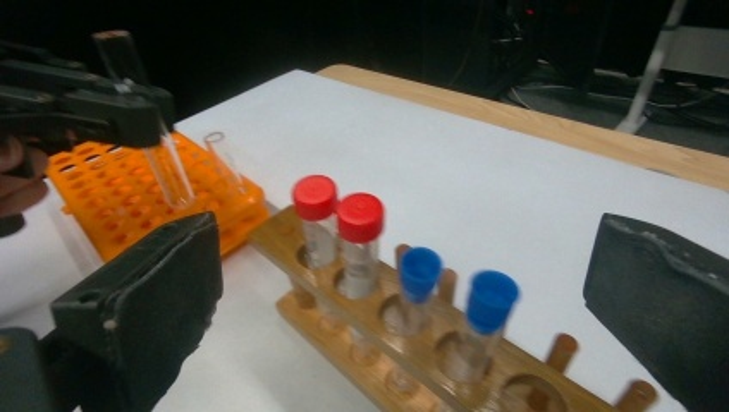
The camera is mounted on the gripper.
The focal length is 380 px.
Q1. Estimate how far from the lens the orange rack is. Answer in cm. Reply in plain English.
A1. About 36.3 centimetres from the camera.

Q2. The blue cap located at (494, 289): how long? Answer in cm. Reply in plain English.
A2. Looks like 2.2 centimetres.

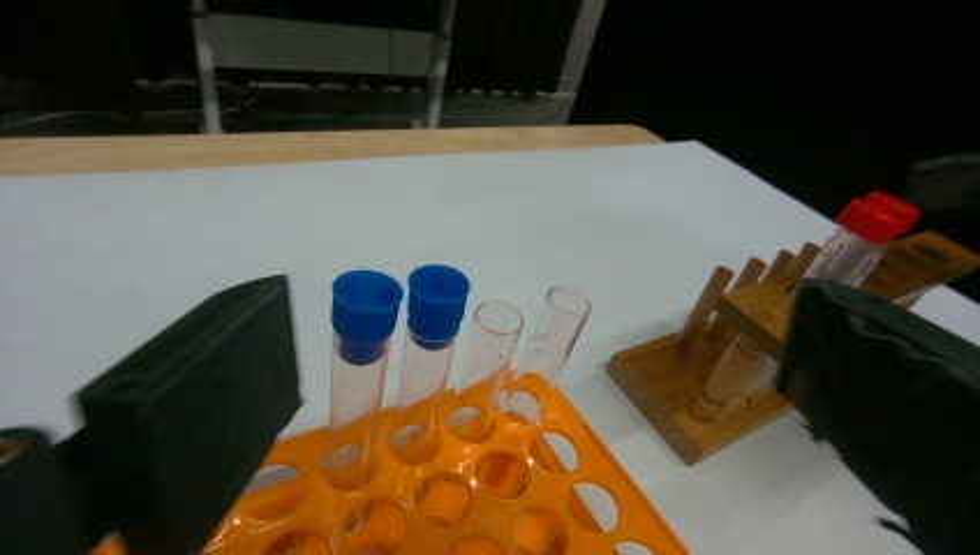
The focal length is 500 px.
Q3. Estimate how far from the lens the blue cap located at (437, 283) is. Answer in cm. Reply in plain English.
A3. About 13.6 centimetres from the camera.

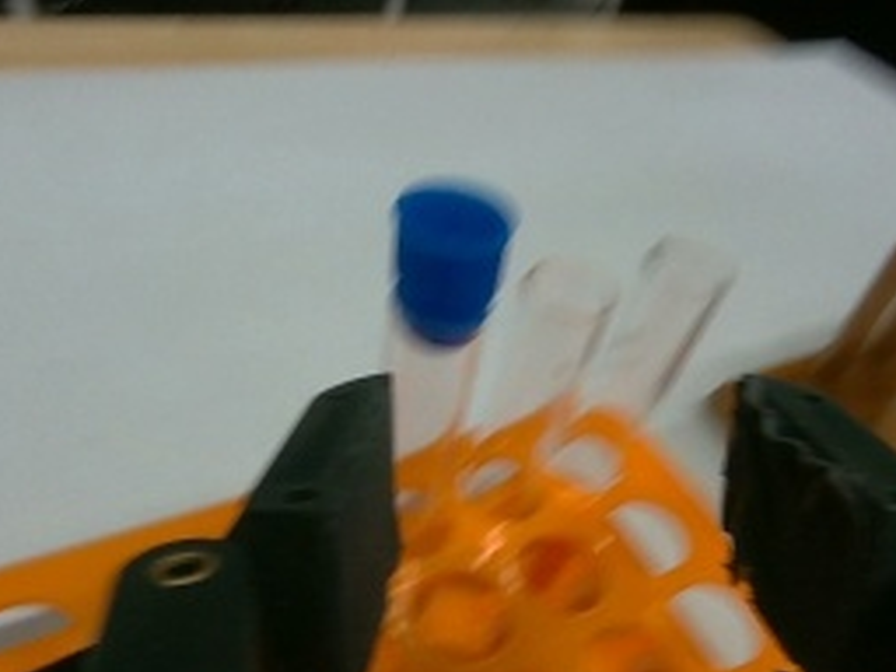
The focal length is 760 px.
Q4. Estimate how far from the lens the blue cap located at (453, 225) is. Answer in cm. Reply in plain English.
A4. About 10.1 centimetres from the camera.

